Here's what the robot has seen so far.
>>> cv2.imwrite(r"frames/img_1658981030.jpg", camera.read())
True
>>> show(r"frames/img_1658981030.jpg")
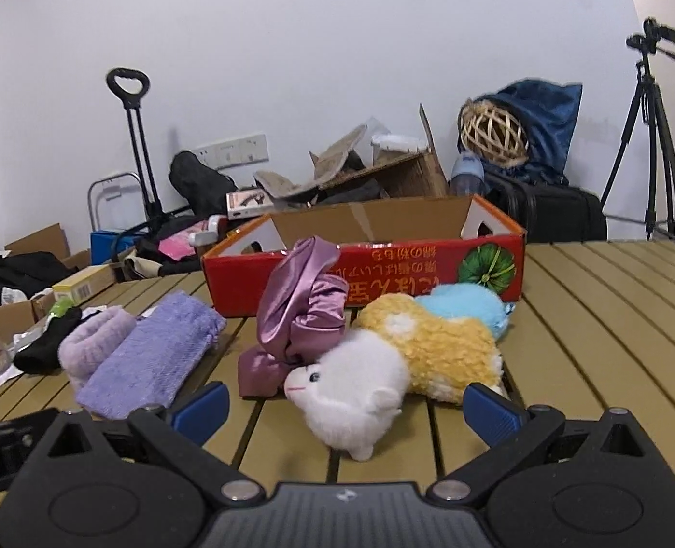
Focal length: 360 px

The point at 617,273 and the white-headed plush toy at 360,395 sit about 15.6 in from each other.
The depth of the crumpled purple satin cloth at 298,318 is 8.0 in.
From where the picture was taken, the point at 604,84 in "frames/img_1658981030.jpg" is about 33.0 in away.
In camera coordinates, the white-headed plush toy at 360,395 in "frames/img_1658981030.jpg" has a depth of 6.9 in.
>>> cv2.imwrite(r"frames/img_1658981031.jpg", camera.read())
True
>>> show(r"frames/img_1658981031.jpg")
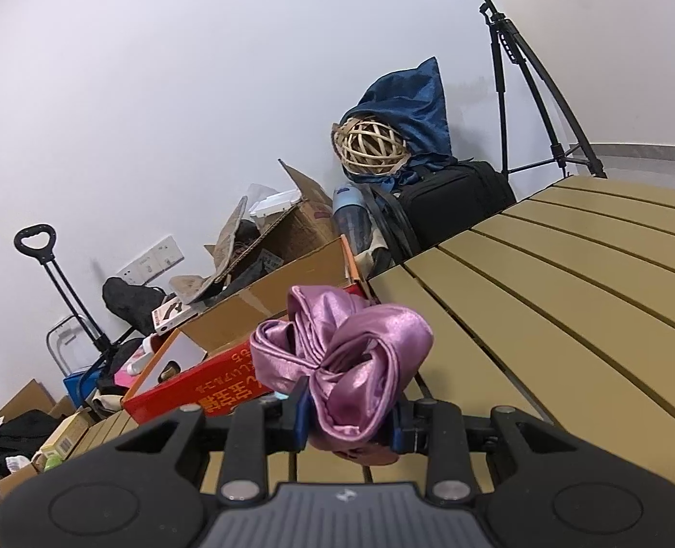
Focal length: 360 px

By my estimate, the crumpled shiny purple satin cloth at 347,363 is 4.9 in from the camera.
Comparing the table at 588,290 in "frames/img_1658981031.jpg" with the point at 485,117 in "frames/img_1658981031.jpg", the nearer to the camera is the table at 588,290 in "frames/img_1658981031.jpg".
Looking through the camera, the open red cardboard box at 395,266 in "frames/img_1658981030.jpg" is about 13.1 in away.
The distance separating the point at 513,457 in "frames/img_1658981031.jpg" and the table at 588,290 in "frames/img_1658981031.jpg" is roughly 10.4 in.
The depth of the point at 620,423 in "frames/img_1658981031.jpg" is 5.5 in.
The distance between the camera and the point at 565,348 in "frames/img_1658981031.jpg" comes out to 8.5 in.
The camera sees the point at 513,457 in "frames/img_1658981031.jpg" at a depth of 2.4 in.
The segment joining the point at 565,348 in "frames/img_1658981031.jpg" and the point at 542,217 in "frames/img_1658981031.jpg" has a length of 11.0 in.
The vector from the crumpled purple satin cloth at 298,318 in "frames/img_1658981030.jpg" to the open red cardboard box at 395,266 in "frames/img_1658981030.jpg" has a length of 6.1 in.
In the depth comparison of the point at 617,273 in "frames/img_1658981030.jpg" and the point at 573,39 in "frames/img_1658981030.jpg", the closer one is the point at 617,273 in "frames/img_1658981030.jpg".
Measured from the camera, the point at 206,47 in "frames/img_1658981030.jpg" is 37.7 in away.
